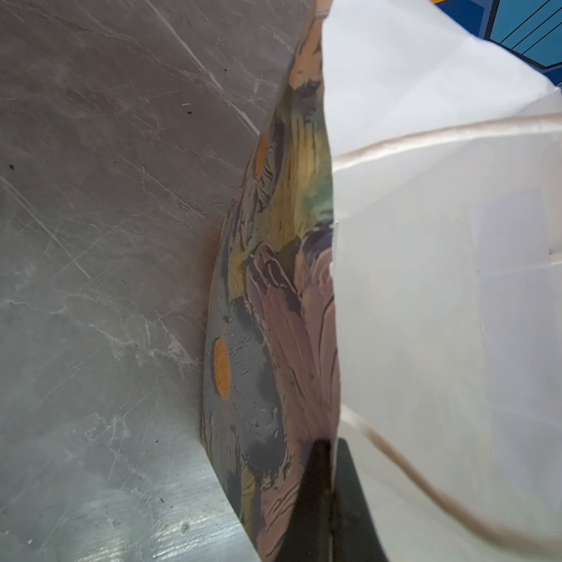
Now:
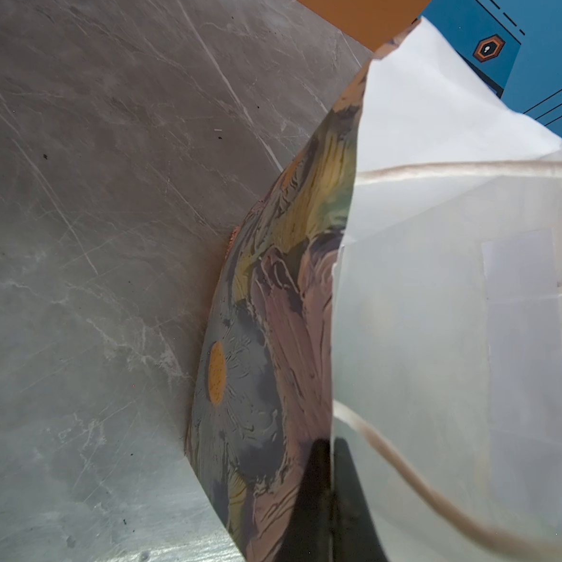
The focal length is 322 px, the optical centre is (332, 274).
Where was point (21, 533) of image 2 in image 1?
[70, 522]
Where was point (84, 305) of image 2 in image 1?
[83, 311]
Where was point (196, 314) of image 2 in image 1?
[195, 301]
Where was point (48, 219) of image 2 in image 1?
[29, 231]
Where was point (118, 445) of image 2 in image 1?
[143, 435]
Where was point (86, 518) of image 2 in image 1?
[126, 502]
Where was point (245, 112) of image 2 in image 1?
[212, 78]
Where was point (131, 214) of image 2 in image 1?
[111, 212]
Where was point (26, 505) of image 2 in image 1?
[69, 499]
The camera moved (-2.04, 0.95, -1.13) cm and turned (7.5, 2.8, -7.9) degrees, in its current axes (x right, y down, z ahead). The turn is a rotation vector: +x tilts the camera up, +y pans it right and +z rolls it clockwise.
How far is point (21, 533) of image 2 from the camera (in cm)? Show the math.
Same point in image 1: (70, 522)
Lens distortion: small, but non-square pixels can throw off triangulation
Estimated depth ≈ 22.5 cm
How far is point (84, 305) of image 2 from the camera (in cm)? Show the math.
Same point in image 1: (83, 311)
Lens distortion: small
With the camera's turn undone = (83, 311) rotated by (-7.5, -2.8, 7.9) degrees = (46, 319)
Parallax in x = 46 − 84 = -38 px
Pixels from centre = 46 − 332 = -286 px
Depth = (focal length × move right − pixels from centre × move ahead) ÷ parallax = (322 × (-2.04) − (-286) × (-1.13)) ÷ (-38) = (-656.88 − 323.18) ÷ (-38) = -980.06 ÷ (-38) = 25.8 cm
